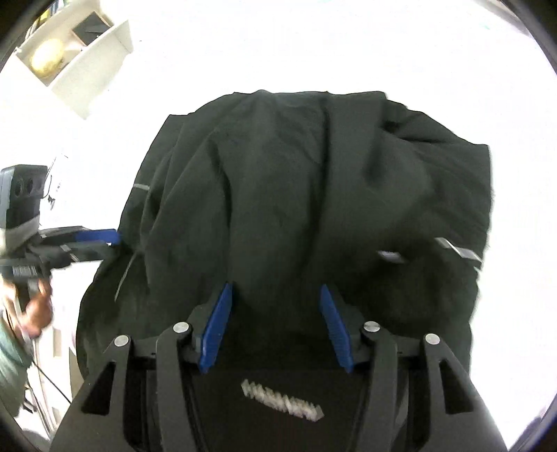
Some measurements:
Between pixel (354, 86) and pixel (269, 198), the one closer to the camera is pixel (269, 198).
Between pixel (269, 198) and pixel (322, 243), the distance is 0.04 meters.
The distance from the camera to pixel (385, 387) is 0.04 meters.
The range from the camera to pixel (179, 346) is 0.07 meters.
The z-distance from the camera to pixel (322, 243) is 0.13 meters.
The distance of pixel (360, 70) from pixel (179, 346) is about 0.46 meters.
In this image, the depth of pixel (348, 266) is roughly 0.13 meters.
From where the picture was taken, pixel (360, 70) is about 0.30 meters away.
